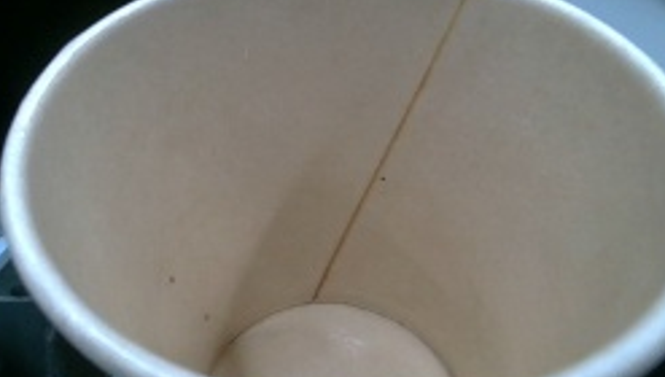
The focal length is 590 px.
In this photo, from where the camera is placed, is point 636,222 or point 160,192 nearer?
point 636,222

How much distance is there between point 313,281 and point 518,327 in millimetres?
68

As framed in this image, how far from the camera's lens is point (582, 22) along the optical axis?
8.5 centimetres

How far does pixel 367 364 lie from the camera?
0.483 ft

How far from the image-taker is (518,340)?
0.351ft

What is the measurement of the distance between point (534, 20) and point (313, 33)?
3.8 centimetres

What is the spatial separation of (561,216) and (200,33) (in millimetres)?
64

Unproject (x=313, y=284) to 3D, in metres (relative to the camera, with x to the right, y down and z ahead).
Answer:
(-0.006, 0.027, 0.164)

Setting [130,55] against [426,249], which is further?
[426,249]

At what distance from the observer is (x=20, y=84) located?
1279 millimetres

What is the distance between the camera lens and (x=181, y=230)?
11.3cm

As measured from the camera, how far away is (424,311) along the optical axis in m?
0.152

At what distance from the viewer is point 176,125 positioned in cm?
9.8

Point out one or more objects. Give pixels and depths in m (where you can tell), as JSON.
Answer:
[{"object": "cup", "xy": [362, 219], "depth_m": 0.149}, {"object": "lid", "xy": [644, 4]}]

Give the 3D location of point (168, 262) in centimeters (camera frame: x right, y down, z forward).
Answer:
(-3.2, 1.4, 11.0)

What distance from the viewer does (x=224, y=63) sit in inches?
4.00

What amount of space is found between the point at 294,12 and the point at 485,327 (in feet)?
0.243

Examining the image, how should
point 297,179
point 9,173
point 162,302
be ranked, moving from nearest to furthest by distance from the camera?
1. point 9,173
2. point 162,302
3. point 297,179
